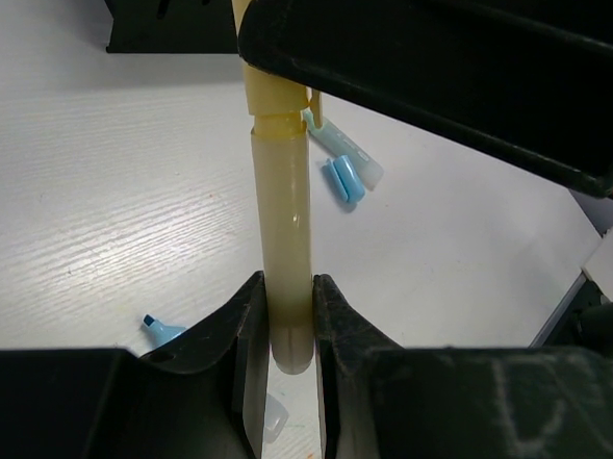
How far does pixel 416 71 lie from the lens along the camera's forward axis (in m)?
0.082

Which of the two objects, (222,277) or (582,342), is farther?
(582,342)

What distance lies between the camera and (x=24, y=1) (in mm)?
284

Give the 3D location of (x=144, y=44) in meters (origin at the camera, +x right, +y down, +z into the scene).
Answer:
(-0.123, -0.140, 0.309)

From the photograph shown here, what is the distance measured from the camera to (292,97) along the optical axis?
0.094 meters

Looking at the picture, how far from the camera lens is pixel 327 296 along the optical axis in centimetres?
11.5

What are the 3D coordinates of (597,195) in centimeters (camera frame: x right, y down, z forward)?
(5.8, -0.7, 8.0)

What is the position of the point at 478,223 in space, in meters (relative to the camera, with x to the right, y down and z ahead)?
(0.195, -0.007, 0.460)

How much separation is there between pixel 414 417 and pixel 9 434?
0.101ft

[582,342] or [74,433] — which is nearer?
[74,433]

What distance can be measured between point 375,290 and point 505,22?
0.276 metres

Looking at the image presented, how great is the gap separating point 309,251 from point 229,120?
0.814 ft

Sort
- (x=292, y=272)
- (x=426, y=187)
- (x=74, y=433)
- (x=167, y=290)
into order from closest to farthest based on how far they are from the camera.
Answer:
(x=74, y=433) → (x=292, y=272) → (x=167, y=290) → (x=426, y=187)

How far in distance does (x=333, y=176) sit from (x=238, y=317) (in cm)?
27.5

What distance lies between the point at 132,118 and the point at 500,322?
1.244 ft

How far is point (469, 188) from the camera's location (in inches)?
18.95

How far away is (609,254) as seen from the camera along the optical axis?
0.602m

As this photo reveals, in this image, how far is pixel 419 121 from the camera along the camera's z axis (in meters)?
0.085

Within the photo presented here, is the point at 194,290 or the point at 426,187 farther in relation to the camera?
the point at 426,187

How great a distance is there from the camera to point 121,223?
9.99 inches

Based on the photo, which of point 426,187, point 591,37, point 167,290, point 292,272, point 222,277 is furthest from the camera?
point 426,187

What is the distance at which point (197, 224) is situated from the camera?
28.0cm

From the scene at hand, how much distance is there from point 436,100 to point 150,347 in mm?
211
